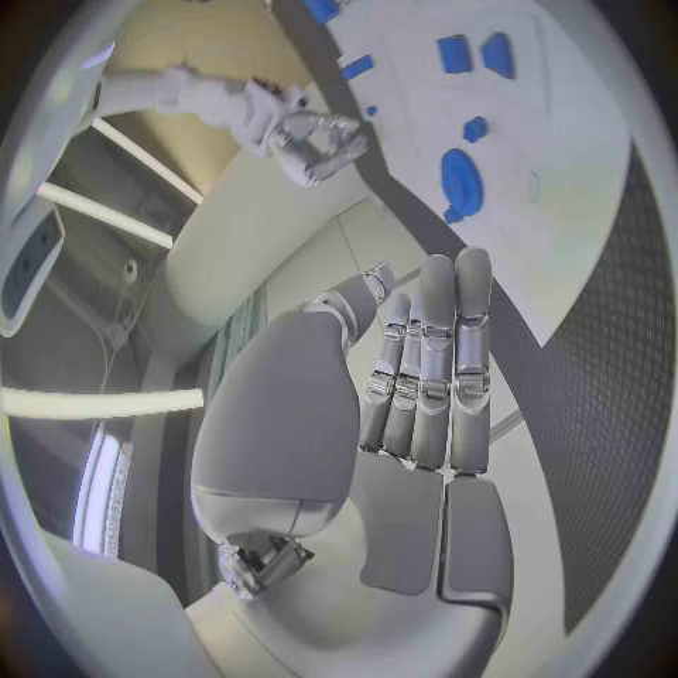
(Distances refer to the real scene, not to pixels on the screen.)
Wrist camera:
**Question:** Between point x=452, y=188 and point x=182, y=434, what's the distance? Reply in plain English.
**Answer:** Best guess: 6.7 feet.

**Question:** Tell me how far into the scene point x=466, y=240 sits, measured from the camera. Reply in plain English.
**Answer:** About 0.7 feet.

**Question:** What depth would a depth sensor at the camera report for point x=230, y=338? Reply in plain English.
**Answer:** Looks like 6.5 feet.

**Question:** Estimate depth: point x=502, y=235. Reply in plain English.
**Answer:** 0.5 feet from the camera.

**Question:** What's the spatial distance between point x=238, y=301 and point x=232, y=269? Reply in plain English.
**Answer:** Approximately 1.0 feet.

**Question:** Could you estimate how far point x=238, y=301 is from the camera? Reply in plain English.
**Answer:** 5.4 feet.

